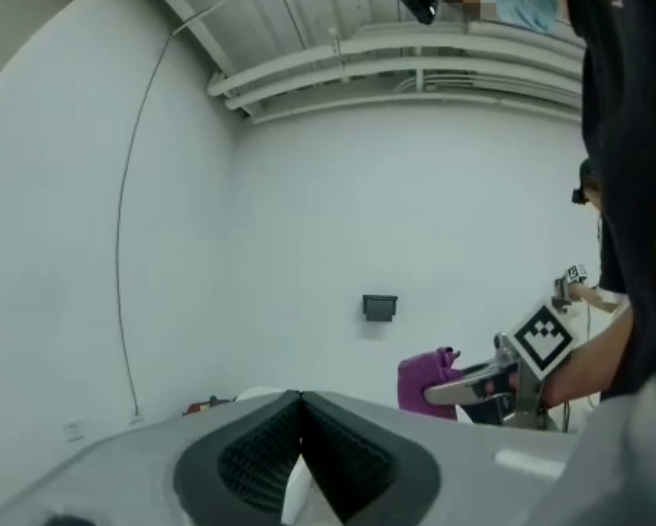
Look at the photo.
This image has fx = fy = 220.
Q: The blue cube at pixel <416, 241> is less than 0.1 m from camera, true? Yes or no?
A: I don't see a blue cube.
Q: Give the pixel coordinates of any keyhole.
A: I'd need a view that shows the keyhole, and this one doesn't.
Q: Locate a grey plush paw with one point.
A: I don't see the grey plush paw anywhere in the frame.
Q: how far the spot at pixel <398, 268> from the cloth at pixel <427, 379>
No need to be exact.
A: 1.0 m
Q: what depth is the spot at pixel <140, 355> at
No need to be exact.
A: 0.8 m
